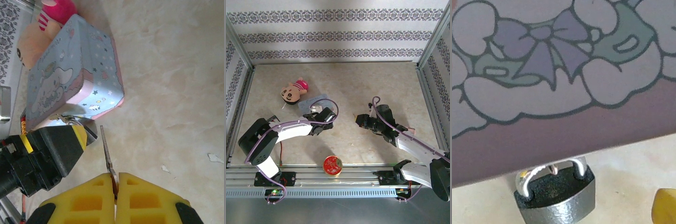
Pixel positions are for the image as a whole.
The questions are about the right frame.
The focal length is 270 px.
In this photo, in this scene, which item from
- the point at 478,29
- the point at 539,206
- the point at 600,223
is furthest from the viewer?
the point at 600,223

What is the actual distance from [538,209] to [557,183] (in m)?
0.013

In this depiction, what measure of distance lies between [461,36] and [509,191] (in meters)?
0.089

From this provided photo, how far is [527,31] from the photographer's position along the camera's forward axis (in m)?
0.056

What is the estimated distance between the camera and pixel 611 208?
0.133 meters

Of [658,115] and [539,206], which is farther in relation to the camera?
[539,206]

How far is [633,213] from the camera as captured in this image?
0.441 feet

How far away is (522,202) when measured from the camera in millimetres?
107

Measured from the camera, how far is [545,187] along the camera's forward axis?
11.0 centimetres

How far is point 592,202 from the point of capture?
118 mm

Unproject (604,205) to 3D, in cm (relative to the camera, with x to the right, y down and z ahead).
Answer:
(1.9, 4.5, 13.2)

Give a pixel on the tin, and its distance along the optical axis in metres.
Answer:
[519,40], 0.056 metres

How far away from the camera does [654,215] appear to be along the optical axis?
0.101 m

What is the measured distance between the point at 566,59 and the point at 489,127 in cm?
2.2

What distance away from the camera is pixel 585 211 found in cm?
11.5

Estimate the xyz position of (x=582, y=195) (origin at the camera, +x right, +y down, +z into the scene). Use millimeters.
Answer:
(7, 34, 110)

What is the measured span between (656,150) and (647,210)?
2.9 centimetres

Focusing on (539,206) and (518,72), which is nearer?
(518,72)

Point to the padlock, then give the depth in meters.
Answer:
(554, 200), 0.107 meters
